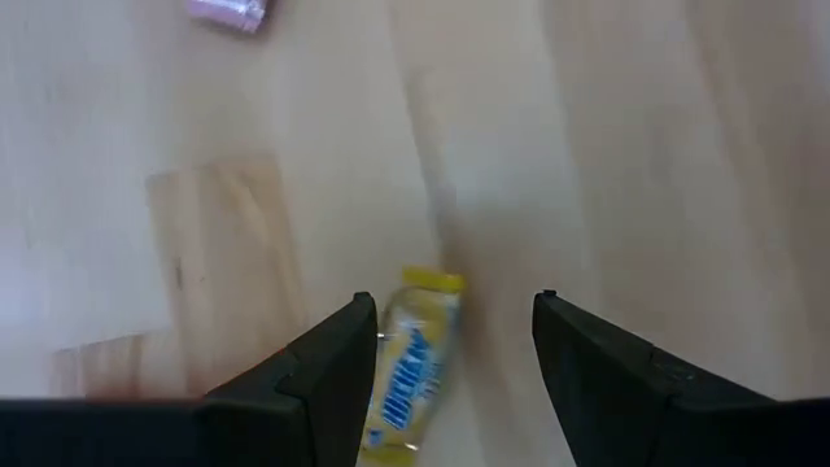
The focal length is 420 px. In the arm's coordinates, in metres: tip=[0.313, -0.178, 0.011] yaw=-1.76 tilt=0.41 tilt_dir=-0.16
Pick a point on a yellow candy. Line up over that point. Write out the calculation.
Yellow candy: pixel (409, 376)
Where the gripper would land: (454, 306)
Error right in the image ≈ -0.013 m
Error up in the image ≈ -0.019 m
Image right, in the arm's axes = (cos(yaw), sin(yaw)) = (cos(-1.76), sin(-1.76)) = (-0.188, -0.982)
Image up, in the arm's axes = (-sin(yaw), cos(yaw)) = (0.982, -0.188)
Move = error right * image right + error up * image up = -0.013 * (-0.188, -0.982) + (-0.019) * (0.982, -0.188) = (-0.016, 0.016) m
New position = tip + move = (0.313, -0.178) + (-0.016, 0.016) = (0.297, -0.162) m
Length of the move = sqrt((-0.016)^2 + 0.016^2) = 0.023 m
Lined up before moving (within 0.02 m)? 0.023 >= 0.02, so no
